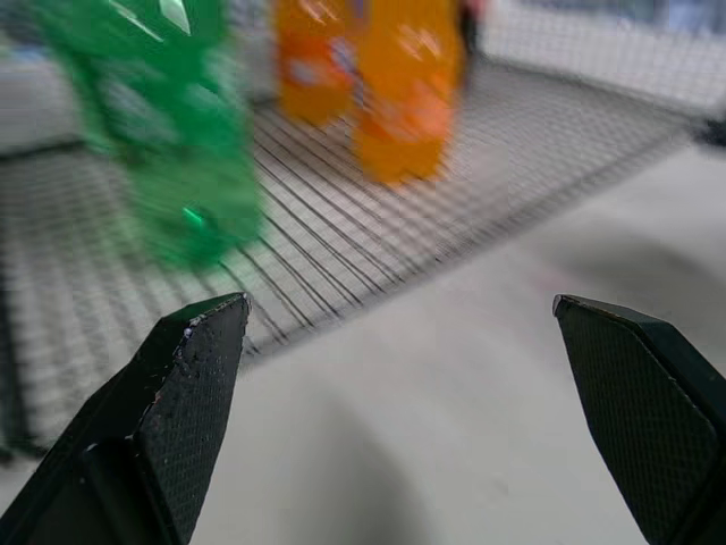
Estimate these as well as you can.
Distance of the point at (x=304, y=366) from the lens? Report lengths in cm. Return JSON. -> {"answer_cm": 17}
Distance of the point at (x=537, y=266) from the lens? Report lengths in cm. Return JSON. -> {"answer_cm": 22}
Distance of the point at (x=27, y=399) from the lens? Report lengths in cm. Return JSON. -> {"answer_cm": 15}
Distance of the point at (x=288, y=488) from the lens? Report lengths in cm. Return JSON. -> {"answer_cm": 13}
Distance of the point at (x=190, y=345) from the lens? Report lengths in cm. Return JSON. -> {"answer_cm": 7}
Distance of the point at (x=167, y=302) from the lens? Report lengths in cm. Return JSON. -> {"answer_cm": 20}
